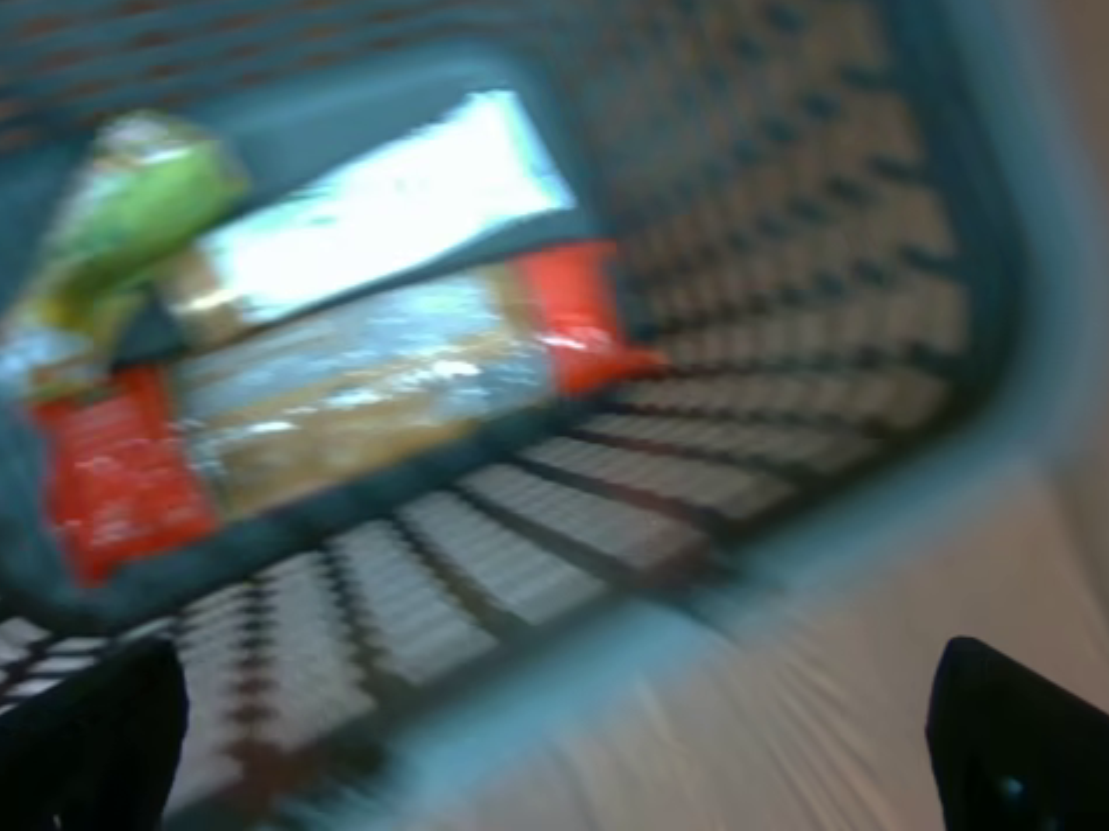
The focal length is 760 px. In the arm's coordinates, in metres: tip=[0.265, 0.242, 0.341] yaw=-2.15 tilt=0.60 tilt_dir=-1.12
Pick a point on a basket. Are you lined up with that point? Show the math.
Basket: pixel (757, 117)
Going straight down, the gripper lands at: (340, 503)
Error right in the picture ≈ 0.154 m
Error up in the picture ≈ 0.168 m
Picture right, in the arm's axes = (cos(yaw), sin(yaw)) = (cos(-2.15), sin(-2.15)) = (-0.547, -0.837)
Picture up, in the arm's axes = (-sin(yaw), cos(yaw)) = (0.837, -0.547)
Move = error right * picture right + error up * picture up = 0.154 * (-0.547, -0.837) + 0.168 * (0.837, -0.547) = (0.056, -0.221) m
Target = tip + move = (0.265, 0.242) + (0.056, -0.221) = (0.321, 0.021) m
Distance to move = sqrt(0.056^2 + (-0.221)^2) = 0.228 m
Lined up (within 0.02 m)? 0.228 >= 0.02, so no
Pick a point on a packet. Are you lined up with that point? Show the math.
Packet: pixel (222, 433)
Going straight down, the gripper lands at: (340, 503)
Error right in the picture ≈ -0.057 m
Error up in the picture ≈ 0.036 m
Picture right, in the arm's axes = (cos(yaw), sin(yaw)) = (cos(-2.15), sin(-2.15)) = (-0.547, -0.837)
Picture up, in the arm's axes = (-sin(yaw), cos(yaw)) = (0.837, -0.547)
Move = error right * picture right + error up * picture up = -0.057 * (-0.547, -0.837) + 0.036 * (0.837, -0.547) = (0.061, 0.028) m
Target = tip + move = (0.265, 0.242) + (0.061, 0.028) = (0.326, 0.270) m
Distance to move = sqrt(0.061^2 + 0.028^2) = 0.067 m
Lined up (within 0.02 m)? 0.067 >= 0.02, so no
